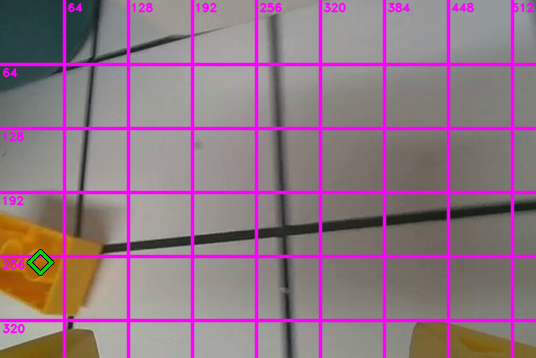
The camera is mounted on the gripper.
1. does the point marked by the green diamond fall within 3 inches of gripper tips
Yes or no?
no
